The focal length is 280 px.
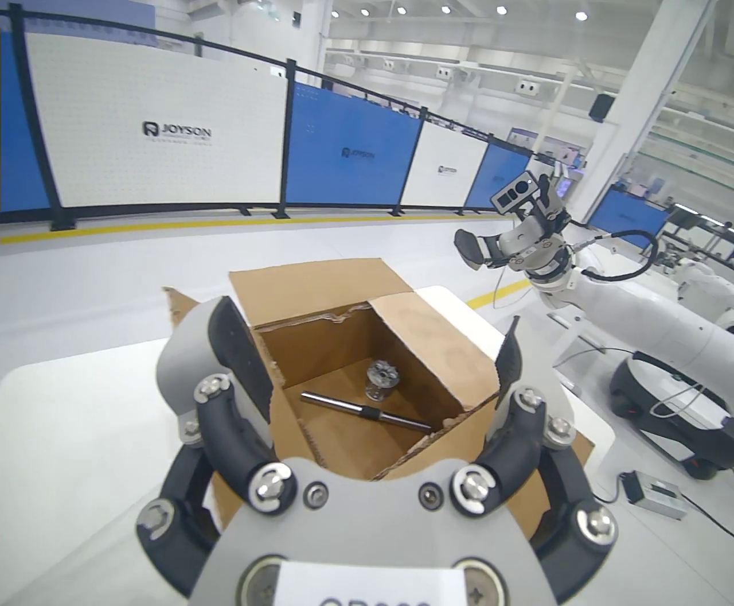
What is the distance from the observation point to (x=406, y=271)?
88.60 inches

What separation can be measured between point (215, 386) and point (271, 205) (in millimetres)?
2574

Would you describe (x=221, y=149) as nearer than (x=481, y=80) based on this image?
Yes

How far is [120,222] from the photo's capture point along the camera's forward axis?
1770 mm

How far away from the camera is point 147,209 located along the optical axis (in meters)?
1.83

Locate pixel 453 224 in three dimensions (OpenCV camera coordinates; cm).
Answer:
(103.5, -101.0, 349.1)

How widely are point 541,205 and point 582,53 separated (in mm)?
6612

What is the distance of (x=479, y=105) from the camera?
532.1 centimetres

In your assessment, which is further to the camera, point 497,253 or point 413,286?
point 413,286

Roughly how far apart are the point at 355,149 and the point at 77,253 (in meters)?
2.15

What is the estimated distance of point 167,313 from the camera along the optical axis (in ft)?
4.34

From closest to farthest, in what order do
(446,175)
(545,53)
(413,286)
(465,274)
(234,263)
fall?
(234,263)
(413,286)
(465,274)
(446,175)
(545,53)

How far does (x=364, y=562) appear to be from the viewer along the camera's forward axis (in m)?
0.05

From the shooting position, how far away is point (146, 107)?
59.61 inches

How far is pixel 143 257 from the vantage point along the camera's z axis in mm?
1577

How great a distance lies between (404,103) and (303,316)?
278.6 centimetres

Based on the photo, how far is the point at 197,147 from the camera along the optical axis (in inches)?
70.56

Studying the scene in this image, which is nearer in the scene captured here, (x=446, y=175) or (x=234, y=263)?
(x=234, y=263)

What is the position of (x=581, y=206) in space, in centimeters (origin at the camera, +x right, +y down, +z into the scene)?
(354.2, -165.1, 451.6)

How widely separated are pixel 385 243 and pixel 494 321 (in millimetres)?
1174

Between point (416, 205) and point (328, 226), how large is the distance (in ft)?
4.35

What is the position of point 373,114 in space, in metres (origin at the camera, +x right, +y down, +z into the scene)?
(-0.001, -1.651, 2.351)

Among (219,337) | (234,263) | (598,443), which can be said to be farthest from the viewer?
(234,263)
